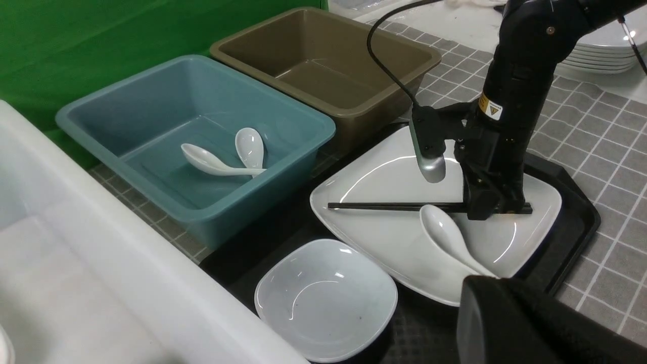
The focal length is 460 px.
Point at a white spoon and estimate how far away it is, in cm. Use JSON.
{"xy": [248, 140], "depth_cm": 63.6}
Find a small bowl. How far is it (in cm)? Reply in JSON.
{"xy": [326, 292], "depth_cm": 47.4}
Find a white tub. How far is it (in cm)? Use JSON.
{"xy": [108, 300], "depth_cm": 47.3}
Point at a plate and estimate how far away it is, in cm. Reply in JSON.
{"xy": [380, 178], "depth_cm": 59.4}
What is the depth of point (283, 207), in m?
0.56
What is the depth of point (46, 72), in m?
0.56
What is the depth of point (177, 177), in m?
0.61
